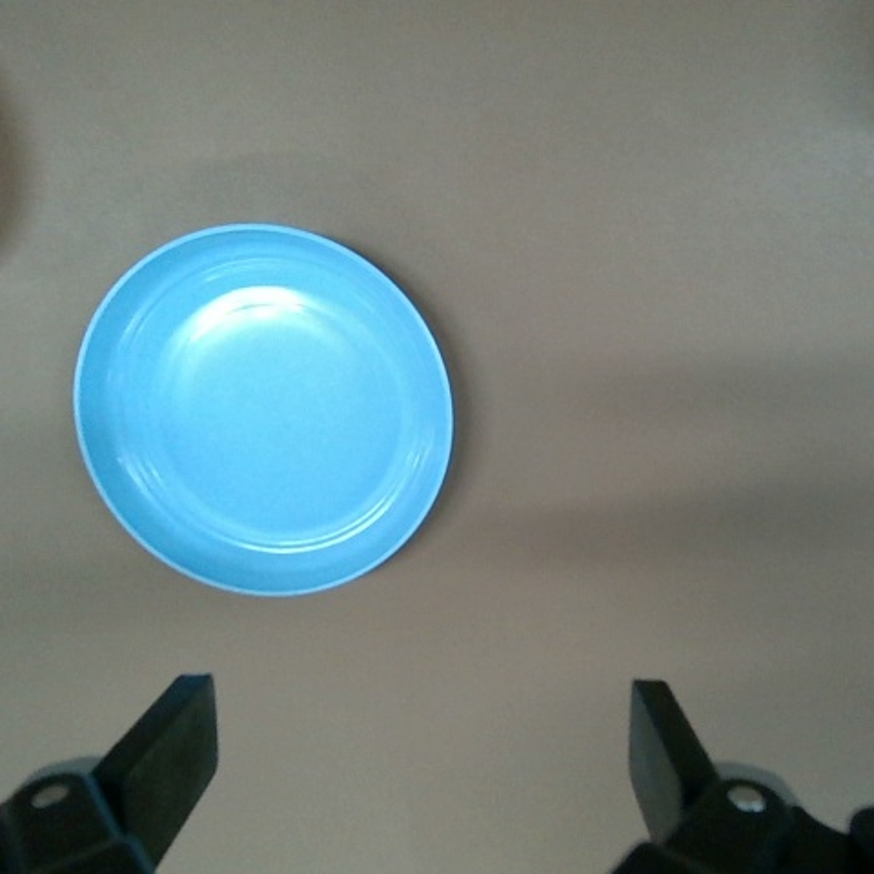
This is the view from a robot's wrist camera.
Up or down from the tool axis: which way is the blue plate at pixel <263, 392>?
up
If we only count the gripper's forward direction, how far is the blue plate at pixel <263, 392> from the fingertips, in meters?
0.233 m
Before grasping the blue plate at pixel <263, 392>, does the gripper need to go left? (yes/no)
yes
